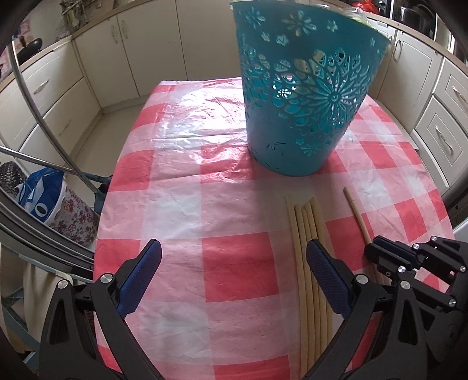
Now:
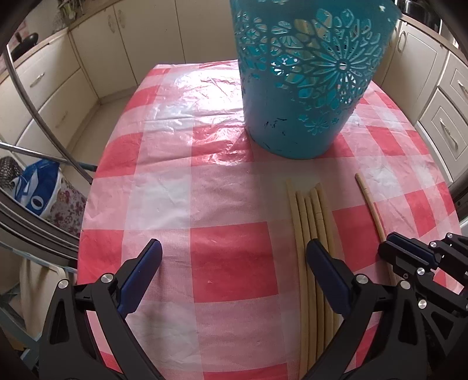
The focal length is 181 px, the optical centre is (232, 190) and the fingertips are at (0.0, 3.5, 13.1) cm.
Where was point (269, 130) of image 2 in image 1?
[270, 152]
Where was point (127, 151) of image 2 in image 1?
[140, 167]
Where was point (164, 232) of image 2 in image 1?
[178, 241]
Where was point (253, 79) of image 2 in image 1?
[256, 107]
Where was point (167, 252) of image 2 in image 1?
[181, 259]
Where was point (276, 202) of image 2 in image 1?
[276, 214]
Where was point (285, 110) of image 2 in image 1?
[284, 135]
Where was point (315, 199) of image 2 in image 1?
[309, 211]
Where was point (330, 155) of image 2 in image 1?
[325, 171]
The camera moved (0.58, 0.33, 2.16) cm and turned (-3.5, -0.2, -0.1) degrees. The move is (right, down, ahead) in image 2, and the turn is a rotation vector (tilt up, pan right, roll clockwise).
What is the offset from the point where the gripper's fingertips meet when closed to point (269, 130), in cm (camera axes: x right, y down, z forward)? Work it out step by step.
Match in image 1: (270, 152)
Lens distortion: too large to triangulate
Estimated depth: about 14.4 cm
Right of the camera: about 3.1 cm
Down from the camera: about -5.0 cm
Offset = (right, down, depth) - fingertips = (3.1, -5.0, 14.4) - (0.0, 3.5, 13.1) = (3.1, -8.5, 1.3) cm
Between the fingers? no
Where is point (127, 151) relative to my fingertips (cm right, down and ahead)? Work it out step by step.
Match in image 1: (140, 167)
Lens distortion: too large to triangulate
Estimated depth: about 16.7 cm
Right of the camera: about -11.3 cm
Down from the camera: about -4.1 cm
Offset = (right, down, depth) - fingertips = (-11.3, -4.1, 16.7) - (0.0, 3.5, 13.1) = (-11.3, -7.6, 3.6) cm
Between the fingers? no
